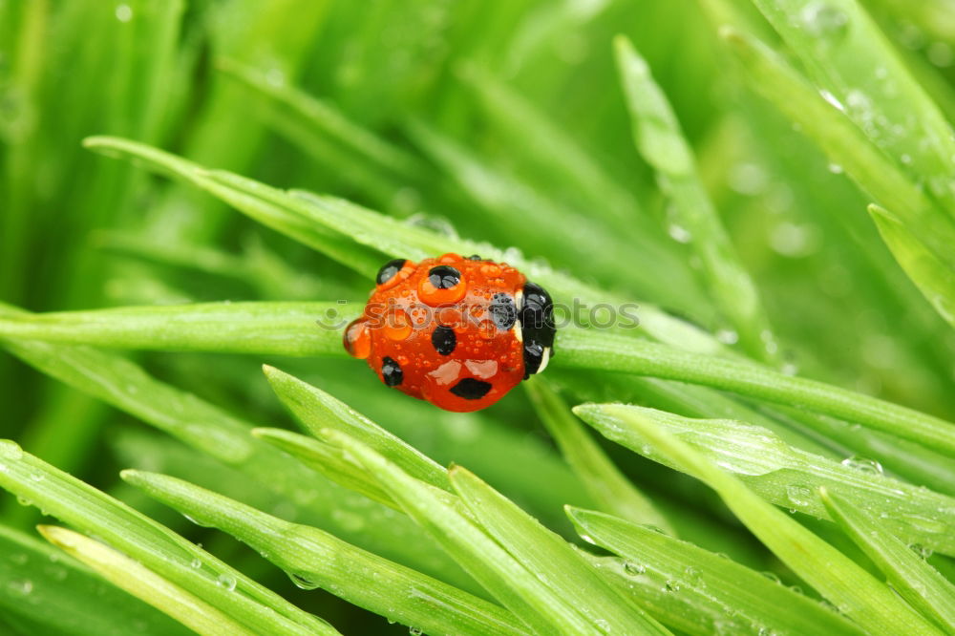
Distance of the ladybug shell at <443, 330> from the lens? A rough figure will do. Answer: 0.05 meters
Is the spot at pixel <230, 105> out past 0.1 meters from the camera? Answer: No
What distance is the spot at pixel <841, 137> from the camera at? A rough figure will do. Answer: 0.04 meters
